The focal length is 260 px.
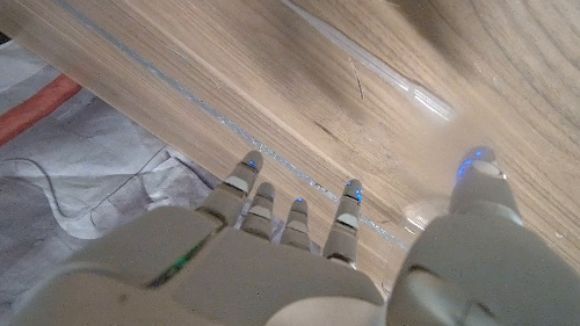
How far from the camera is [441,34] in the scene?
0.508 feet

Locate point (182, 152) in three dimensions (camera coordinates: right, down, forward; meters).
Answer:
(-0.230, -0.018, 0.599)

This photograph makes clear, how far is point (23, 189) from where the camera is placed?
1.682 feet

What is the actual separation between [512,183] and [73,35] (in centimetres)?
57.7

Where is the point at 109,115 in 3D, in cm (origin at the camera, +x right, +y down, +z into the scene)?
(-37.2, -8.9, 59.8)

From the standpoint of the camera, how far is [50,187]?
525 millimetres

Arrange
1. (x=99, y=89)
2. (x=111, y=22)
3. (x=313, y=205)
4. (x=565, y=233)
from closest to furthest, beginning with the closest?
(x=565, y=233) → (x=111, y=22) → (x=313, y=205) → (x=99, y=89)

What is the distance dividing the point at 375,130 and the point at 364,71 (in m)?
0.059

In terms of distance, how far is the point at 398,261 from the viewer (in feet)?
1.516

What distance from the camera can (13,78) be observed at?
22.31 inches

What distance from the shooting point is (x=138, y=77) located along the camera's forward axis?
42.0 cm

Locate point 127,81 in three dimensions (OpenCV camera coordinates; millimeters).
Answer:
(-256, -117, 456)

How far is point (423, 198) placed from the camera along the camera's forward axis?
0.923ft

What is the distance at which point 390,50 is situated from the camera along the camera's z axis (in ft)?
0.592

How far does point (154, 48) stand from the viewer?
0.338 m

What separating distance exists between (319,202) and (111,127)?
1.523 ft

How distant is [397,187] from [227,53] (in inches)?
8.93

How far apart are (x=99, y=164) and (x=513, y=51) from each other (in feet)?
2.160

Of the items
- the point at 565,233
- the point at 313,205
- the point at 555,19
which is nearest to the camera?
the point at 555,19

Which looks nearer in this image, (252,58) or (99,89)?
(252,58)

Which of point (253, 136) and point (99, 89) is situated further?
point (99, 89)

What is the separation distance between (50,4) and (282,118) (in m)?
0.339

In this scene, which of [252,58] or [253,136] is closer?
[252,58]
